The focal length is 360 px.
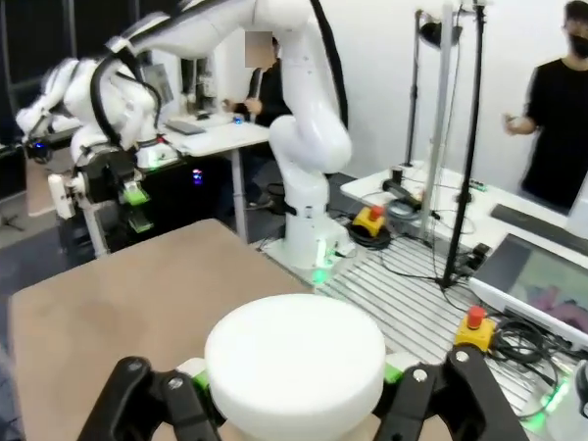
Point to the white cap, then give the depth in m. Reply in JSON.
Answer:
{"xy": [294, 367], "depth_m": 0.100}

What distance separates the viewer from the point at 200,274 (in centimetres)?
73.5

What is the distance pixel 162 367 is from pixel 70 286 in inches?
14.13

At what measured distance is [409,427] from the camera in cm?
8.1

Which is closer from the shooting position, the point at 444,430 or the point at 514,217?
the point at 444,430

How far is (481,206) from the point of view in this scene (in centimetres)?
121.4

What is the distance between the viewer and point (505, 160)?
2257mm

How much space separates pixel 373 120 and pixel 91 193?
285.2cm

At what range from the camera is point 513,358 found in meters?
0.625

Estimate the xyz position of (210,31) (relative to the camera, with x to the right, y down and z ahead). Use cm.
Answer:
(-15.7, -35.4, 58.8)

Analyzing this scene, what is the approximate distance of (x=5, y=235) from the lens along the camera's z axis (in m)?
2.574

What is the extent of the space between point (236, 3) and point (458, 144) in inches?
94.25

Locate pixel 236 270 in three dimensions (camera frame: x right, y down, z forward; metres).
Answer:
(-0.123, 0.108, 0.747)

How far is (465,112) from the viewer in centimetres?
239.0

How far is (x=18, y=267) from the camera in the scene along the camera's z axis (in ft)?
7.074

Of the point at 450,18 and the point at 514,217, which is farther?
the point at 514,217

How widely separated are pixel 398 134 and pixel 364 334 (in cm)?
302.0

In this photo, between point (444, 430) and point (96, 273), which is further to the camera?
point (96, 273)
